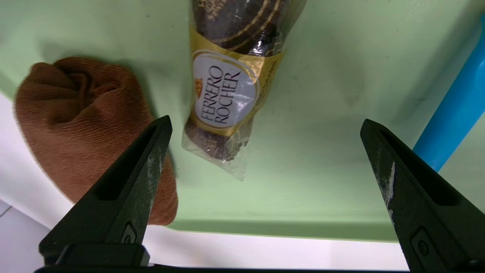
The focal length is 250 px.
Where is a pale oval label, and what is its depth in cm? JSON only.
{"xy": [226, 82], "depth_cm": 9.5}
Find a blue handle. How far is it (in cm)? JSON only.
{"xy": [460, 109], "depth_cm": 9.5}
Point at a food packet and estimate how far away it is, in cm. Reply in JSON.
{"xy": [240, 27], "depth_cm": 8.0}
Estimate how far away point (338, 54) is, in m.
0.11
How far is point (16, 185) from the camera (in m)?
0.41
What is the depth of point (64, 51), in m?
0.16
